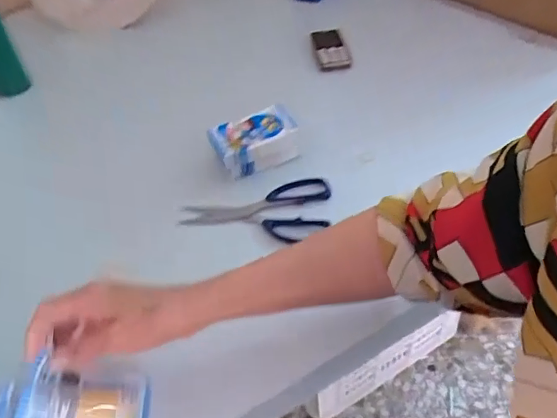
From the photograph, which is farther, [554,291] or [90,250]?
[90,250]

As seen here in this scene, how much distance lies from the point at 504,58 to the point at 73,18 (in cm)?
93.8

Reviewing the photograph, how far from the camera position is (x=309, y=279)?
41.5cm

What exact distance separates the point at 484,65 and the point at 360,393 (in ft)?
2.472

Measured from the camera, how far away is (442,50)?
1.046 metres

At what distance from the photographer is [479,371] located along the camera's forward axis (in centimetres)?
115.7

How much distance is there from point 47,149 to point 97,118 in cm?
20.1

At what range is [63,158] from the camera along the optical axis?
1437 mm

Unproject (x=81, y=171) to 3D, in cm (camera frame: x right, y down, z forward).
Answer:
(-58.0, -11.0, 147.8)

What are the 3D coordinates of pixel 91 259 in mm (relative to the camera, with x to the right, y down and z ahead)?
(-659, 178, 1765)

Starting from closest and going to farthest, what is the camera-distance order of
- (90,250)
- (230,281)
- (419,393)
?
(230,281) → (419,393) → (90,250)

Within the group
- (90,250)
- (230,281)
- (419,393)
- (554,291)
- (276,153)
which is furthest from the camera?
(90,250)

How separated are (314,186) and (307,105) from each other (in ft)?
2.840

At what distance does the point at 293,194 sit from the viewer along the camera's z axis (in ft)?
2.028

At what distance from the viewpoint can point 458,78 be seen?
1083mm

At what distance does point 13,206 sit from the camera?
1.549 metres

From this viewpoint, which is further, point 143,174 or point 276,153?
point 143,174

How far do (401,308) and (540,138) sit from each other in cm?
22.9

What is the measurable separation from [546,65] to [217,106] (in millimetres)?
797

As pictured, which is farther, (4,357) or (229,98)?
(4,357)

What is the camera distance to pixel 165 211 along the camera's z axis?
64.73 inches

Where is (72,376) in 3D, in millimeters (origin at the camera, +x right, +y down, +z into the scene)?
(-167, 136, 407)

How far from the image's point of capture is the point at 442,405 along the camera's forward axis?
1.112 metres
